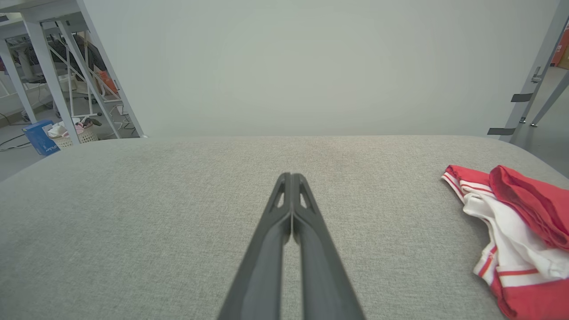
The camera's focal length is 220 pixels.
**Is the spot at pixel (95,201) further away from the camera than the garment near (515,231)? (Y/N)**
Y.

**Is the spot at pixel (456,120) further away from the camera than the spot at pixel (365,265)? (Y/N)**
Y.

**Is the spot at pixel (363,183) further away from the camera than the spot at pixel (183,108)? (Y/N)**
N.

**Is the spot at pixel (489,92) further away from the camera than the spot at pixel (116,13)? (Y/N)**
N.

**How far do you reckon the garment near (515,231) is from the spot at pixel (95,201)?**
About 0.529 m.

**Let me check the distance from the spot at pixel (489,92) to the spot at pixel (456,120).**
About 0.093 m.

